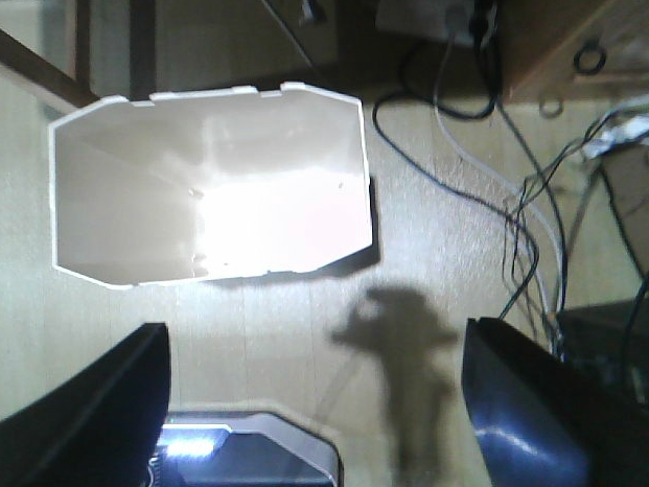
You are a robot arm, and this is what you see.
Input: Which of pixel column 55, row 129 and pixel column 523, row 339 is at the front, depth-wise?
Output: pixel column 523, row 339
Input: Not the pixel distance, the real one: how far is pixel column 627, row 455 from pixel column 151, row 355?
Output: roughly 8.0 cm
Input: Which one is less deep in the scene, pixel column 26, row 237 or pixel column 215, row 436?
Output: pixel column 215, row 436
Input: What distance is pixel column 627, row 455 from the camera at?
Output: roughly 6.7 cm
